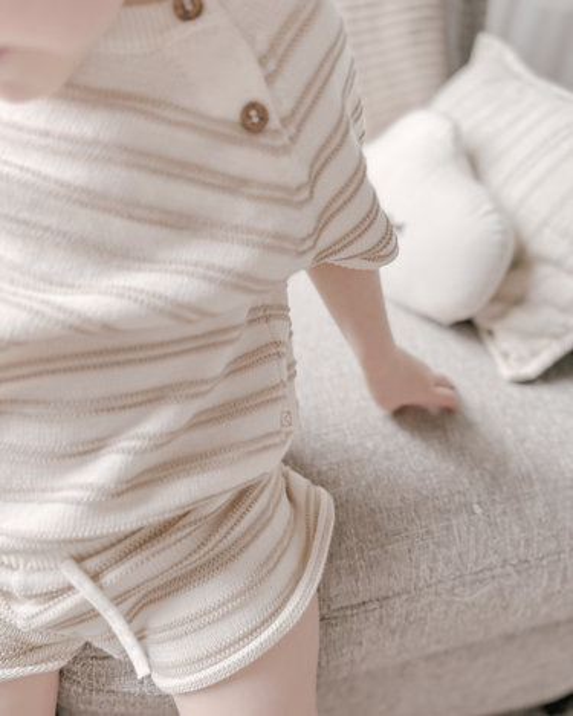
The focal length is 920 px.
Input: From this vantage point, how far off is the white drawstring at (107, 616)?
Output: 69.9 centimetres
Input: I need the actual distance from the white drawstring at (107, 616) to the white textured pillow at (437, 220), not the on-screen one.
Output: 54.8 centimetres
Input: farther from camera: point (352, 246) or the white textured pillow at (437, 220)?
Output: the white textured pillow at (437, 220)
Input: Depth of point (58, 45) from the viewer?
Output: 55.9 centimetres
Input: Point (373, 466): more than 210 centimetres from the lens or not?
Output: no
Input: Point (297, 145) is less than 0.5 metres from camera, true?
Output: no
